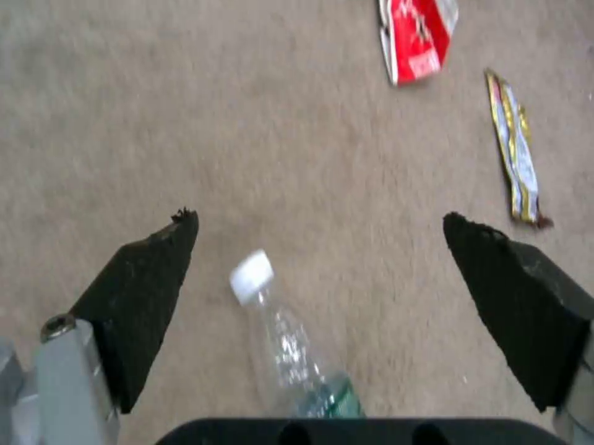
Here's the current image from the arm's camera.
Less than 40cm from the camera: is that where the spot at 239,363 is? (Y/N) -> Y
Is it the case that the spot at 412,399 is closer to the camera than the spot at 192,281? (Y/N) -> N
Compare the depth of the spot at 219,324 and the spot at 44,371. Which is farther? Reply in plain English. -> Out of the spot at 219,324 and the spot at 44,371, the one further from the camera is the spot at 219,324.
